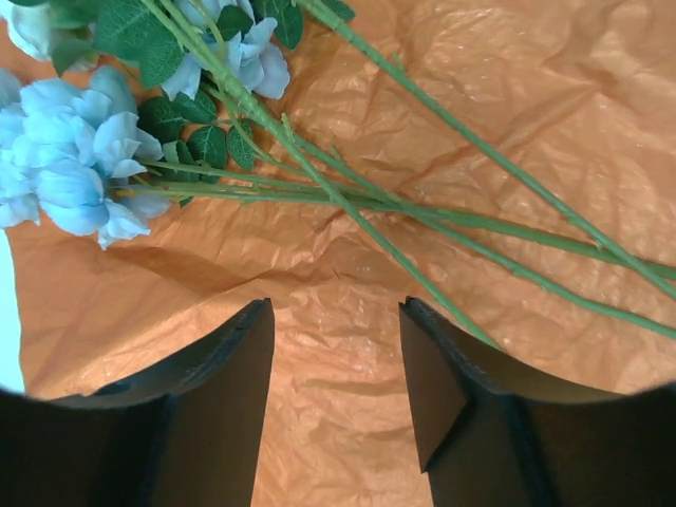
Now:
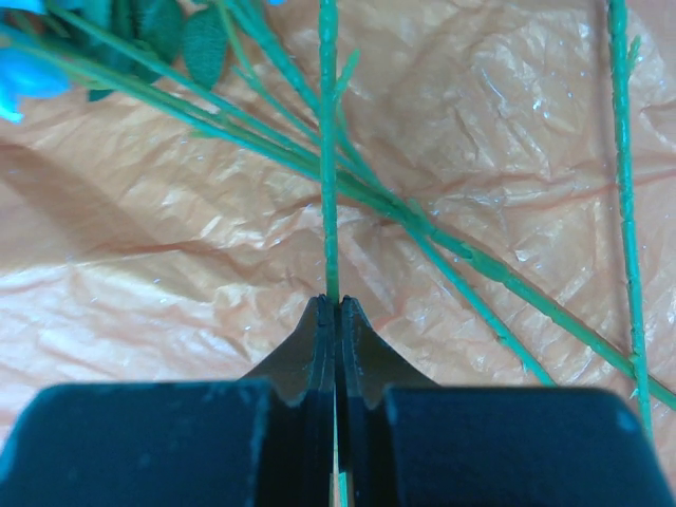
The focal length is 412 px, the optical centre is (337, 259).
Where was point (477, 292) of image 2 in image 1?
[480, 242]
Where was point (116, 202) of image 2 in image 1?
[213, 262]
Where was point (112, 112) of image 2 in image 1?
[198, 207]
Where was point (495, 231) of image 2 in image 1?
[473, 191]
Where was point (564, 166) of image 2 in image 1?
[503, 126]
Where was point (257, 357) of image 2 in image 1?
[334, 343]
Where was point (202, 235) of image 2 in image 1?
[272, 264]
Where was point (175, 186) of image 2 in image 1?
[247, 238]
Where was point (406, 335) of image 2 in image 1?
[439, 292]
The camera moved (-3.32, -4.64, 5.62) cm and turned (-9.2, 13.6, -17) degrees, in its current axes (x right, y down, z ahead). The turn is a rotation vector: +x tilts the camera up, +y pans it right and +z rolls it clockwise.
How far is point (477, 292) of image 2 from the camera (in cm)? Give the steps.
Same point in image 1: (480, 242)
Lens distortion: small
Corrected for the turn = (480, 242) rotated by (9.2, -13.6, 17) degrees = (388, 205)
Shift in x = 388 - 477 = -89 px
Pixels from centre = 388 - 337 = 51 px
Depth = (focal length * move right - pixels from centre * move ahead) / shift = (412 * (-3.32) - 51 * 5.62) / (-89) = (-1367.84 - 286.62) / (-89) = -1654.46 / (-89) = 18.6 cm
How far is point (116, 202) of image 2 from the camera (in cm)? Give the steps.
Same point in image 1: (213, 262)
Lens distortion: small
Corrected for the turn = (213, 262) rotated by (9.2, -13.6, 17) degrees = (109, 135)
Shift in y = 135 - 202 = -67 px
Pixels from centre = 135 - 259 = -124 px
Depth = (focal length * move down - pixels from centre * move ahead) / shift = (412 * (-4.64) - (-124) * 5.62) / (-67) = (-1911.68 - (-696.88)) / (-67) = -1214.8 / (-67) = 18.1 cm
